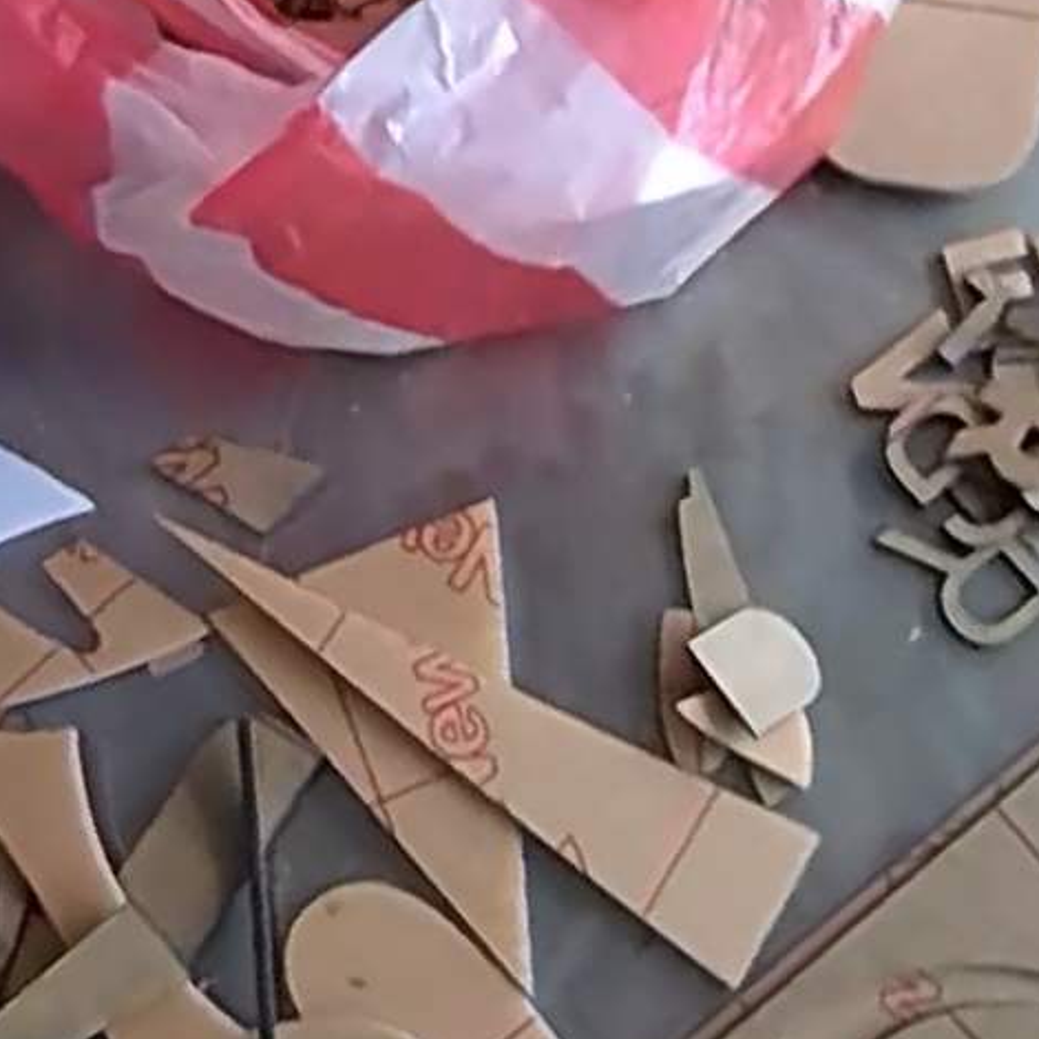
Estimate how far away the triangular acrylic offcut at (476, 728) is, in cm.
37.7
